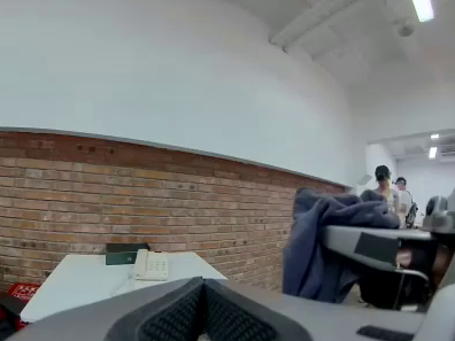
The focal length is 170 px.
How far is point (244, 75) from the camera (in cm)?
124.3
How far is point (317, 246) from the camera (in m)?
0.149
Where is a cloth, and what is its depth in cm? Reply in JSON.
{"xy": [314, 273], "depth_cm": 14.4}
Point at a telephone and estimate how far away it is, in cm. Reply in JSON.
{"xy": [151, 265], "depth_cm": 77.8}
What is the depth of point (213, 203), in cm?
126.5
